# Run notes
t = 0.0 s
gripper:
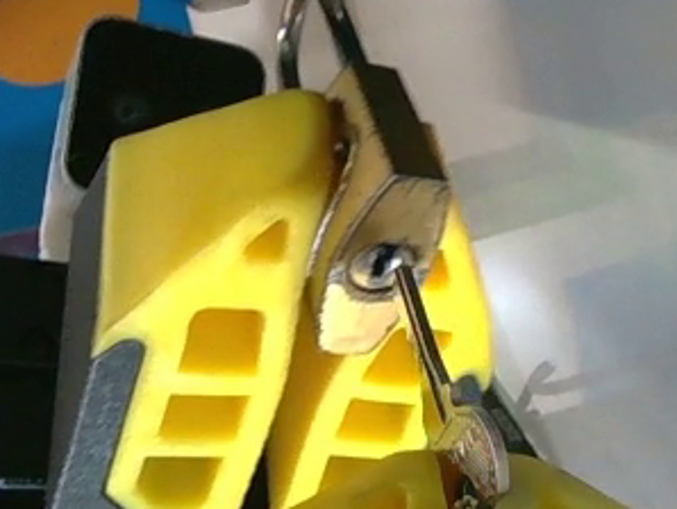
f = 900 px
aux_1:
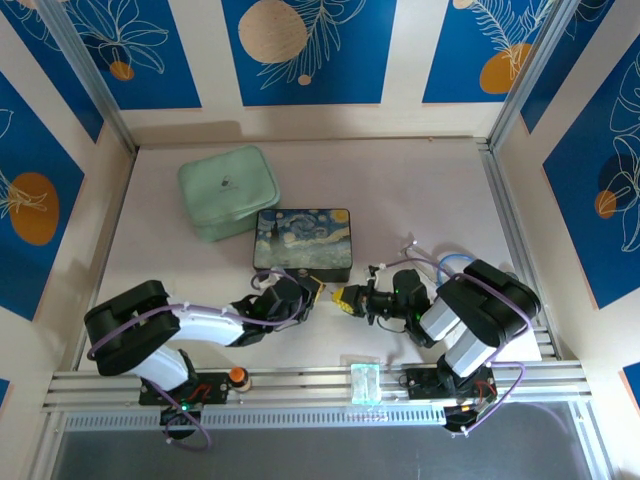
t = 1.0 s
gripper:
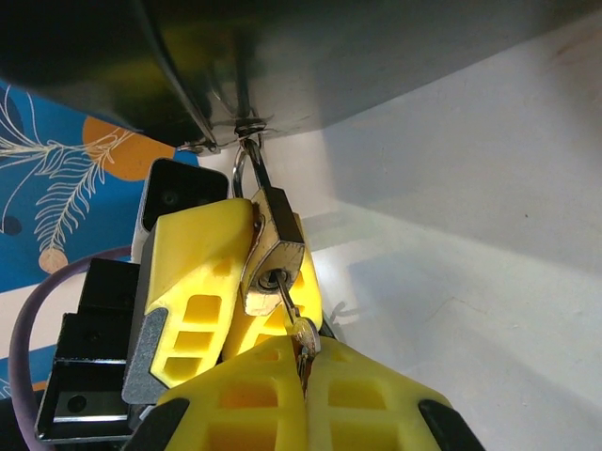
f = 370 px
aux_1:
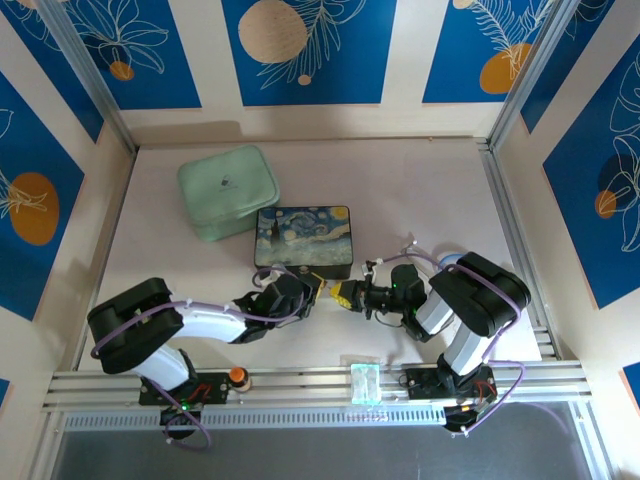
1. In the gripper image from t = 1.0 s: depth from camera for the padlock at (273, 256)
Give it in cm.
I'd say 9.7 cm.
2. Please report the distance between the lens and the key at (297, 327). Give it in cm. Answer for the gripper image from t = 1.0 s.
Looks like 9.0 cm.
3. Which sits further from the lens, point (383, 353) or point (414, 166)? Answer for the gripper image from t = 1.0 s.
Point (383, 353) sits farther back.
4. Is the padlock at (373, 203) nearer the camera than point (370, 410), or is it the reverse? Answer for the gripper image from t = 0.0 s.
The padlock at (373, 203) is nearer the lens.
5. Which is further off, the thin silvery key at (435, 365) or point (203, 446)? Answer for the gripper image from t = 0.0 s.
It would be point (203, 446).
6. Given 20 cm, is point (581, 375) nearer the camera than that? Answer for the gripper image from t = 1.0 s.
yep
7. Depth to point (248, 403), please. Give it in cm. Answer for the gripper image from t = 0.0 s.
Estimated at 12.5 cm.
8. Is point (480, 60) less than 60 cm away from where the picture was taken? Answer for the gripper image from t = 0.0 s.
yep
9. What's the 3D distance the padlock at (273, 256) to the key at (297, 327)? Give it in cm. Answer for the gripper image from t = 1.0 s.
About 1.9 cm apart.
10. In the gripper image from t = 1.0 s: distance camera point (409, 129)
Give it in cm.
I'd say 13.8 cm.
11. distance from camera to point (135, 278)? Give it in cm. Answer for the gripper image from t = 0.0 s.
That's 11.6 cm.
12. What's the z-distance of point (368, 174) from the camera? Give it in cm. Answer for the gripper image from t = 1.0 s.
Maybe 19.3 cm.
